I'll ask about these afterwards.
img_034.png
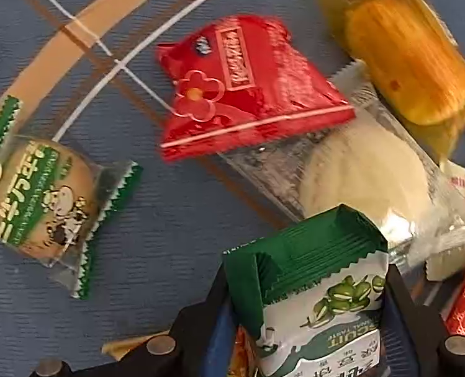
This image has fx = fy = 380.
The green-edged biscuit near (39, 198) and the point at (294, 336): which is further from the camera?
The green-edged biscuit near (39, 198).

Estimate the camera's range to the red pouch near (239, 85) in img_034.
Approx. 13.3 centimetres.

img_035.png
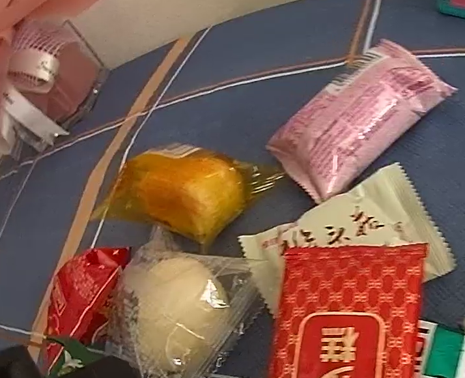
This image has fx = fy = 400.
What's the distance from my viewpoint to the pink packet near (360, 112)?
Approx. 19.8 centimetres.

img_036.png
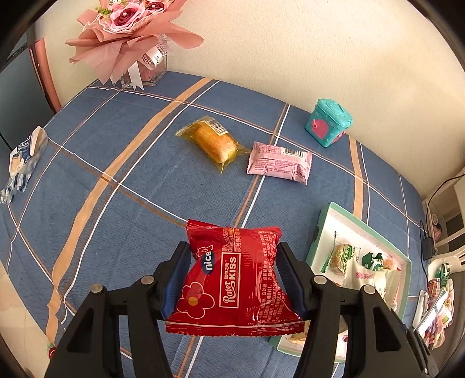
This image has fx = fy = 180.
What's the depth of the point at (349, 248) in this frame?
Approx. 22.5 centimetres.

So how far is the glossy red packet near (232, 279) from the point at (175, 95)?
Approx. 41.7 centimetres.

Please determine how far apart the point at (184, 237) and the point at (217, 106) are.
Approx. 27.8 centimetres.

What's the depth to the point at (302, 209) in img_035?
Approx. 21.3 centimetres.

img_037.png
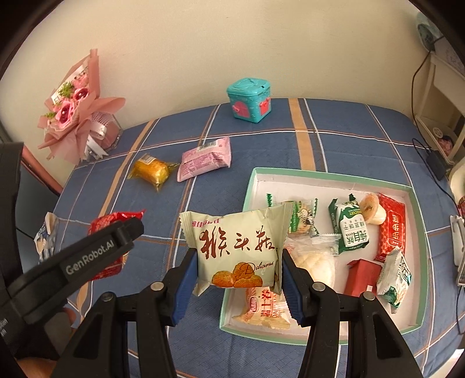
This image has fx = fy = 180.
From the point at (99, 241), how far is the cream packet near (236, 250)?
Approx. 8.0 centimetres.

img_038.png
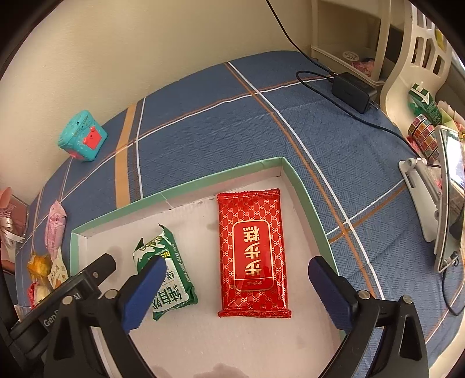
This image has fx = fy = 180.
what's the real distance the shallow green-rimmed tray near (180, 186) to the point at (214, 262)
Approx. 7.6 centimetres.

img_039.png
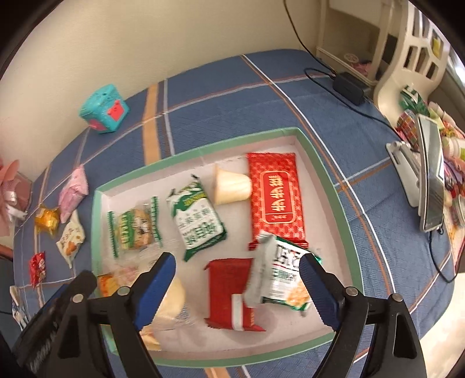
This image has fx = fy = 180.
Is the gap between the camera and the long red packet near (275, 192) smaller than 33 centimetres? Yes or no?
Yes.

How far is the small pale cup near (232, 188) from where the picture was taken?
Approx. 17.2 centimetres.

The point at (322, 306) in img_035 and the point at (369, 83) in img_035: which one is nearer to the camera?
The point at (322, 306) in img_035.

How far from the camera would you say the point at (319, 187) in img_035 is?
Approx. 20.3 centimetres.

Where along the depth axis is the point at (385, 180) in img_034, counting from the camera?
Approx. 13.2 centimetres.

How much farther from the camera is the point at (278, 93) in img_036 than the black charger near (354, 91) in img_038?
23.9 centimetres.

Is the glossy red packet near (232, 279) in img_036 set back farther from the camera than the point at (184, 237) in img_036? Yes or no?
No.

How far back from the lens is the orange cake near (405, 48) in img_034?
Approx. 15.0 centimetres.

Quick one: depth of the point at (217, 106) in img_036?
Approx. 34.6 centimetres.

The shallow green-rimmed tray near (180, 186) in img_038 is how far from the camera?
Approx. 16.0 centimetres.

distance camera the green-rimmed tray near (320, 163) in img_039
Approx. 17.3 centimetres.

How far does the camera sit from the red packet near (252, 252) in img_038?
Approx. 14.1 centimetres.

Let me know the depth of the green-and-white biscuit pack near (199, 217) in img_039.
Approx. 16.9 centimetres.

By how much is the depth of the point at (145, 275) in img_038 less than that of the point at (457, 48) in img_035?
16.2 centimetres.

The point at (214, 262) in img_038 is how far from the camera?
Approx. 15.5 centimetres.

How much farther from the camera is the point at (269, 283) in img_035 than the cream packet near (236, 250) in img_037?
7.5 centimetres.

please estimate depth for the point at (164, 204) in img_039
Approx. 20.8 centimetres.

